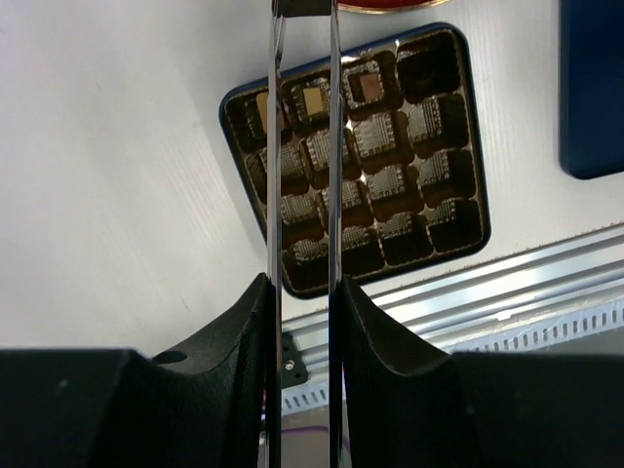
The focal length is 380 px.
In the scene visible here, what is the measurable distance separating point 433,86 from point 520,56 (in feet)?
0.308

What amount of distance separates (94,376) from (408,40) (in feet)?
0.932

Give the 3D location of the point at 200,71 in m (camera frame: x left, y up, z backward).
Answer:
(0.093, 0.136, -0.314)

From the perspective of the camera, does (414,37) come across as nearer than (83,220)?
Yes

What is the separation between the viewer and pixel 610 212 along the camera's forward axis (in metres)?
0.374

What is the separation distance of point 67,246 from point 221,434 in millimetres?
388

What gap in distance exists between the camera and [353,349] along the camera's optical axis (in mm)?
87

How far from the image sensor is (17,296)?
0.398 m

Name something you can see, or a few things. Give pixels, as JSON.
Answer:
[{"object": "small dark chocolate", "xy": [304, 6]}]

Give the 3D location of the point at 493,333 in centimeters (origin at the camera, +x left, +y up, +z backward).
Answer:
(-20.5, -11.1, -43.0)

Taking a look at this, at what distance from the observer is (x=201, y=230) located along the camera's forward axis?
1.221ft

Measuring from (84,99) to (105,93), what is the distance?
20 millimetres

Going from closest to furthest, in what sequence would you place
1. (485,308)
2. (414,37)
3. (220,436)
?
(220,436), (414,37), (485,308)

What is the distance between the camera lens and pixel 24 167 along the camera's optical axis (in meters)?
0.342

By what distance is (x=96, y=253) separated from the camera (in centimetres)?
37.9

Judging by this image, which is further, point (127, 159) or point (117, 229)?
point (117, 229)

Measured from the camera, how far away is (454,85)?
28.0 cm

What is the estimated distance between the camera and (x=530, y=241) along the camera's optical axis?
0.385 m
